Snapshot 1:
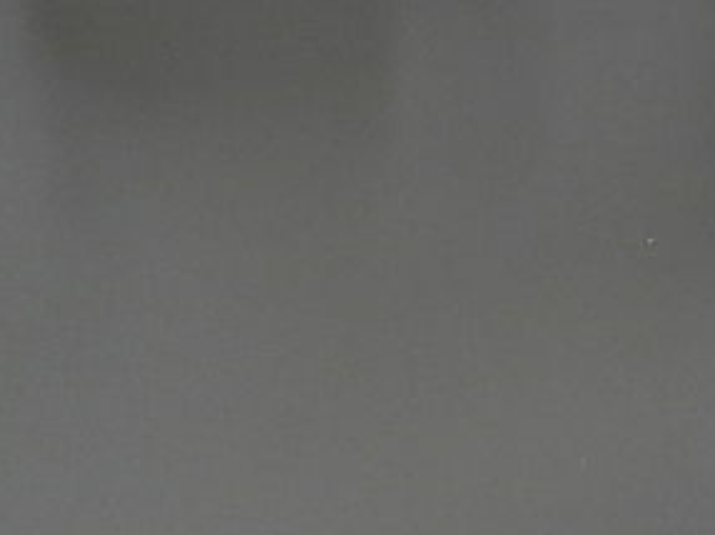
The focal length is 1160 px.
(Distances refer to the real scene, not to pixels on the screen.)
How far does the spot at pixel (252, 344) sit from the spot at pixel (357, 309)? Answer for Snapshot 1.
About 3.5 cm apart.
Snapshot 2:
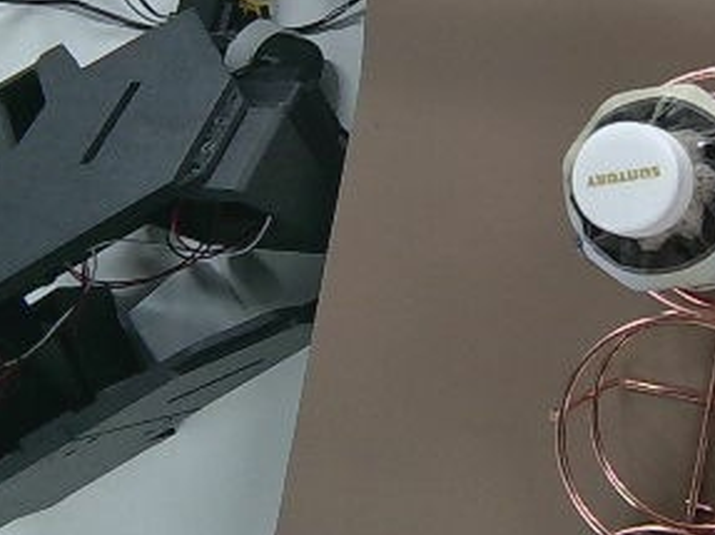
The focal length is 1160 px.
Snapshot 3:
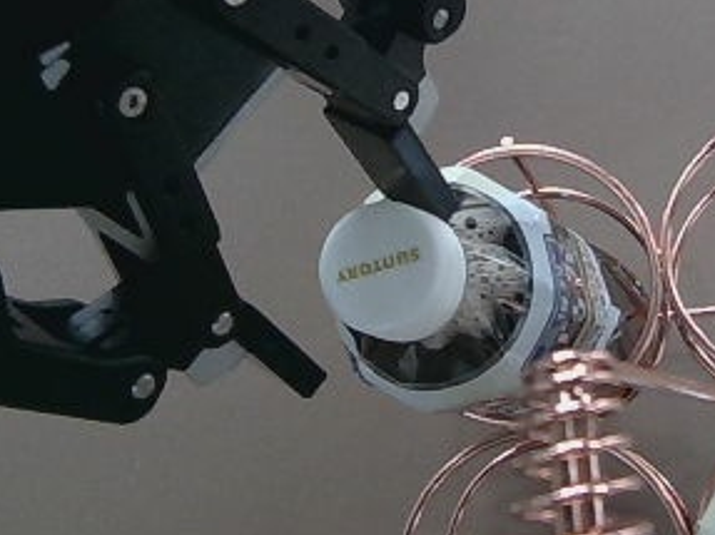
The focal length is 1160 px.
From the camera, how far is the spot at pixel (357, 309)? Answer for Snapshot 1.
It's about 37.3 cm away.
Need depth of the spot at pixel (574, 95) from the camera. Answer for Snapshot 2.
It's about 51.9 cm away.
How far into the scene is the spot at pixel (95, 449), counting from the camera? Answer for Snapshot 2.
Around 62.8 cm.
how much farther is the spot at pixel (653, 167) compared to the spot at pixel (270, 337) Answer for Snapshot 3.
Something like 25.8 cm.
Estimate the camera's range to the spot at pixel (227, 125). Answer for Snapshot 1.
Estimated at 37.8 cm.
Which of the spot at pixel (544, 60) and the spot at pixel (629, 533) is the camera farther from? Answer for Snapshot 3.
The spot at pixel (544, 60), I'd say.
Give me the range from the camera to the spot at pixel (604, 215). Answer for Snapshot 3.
Depth: 49.2 cm.
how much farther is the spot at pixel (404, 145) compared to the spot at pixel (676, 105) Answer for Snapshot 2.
I'd say 22.6 cm.
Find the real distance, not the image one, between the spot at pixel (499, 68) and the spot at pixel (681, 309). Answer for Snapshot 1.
Around 9.7 cm, point to point.
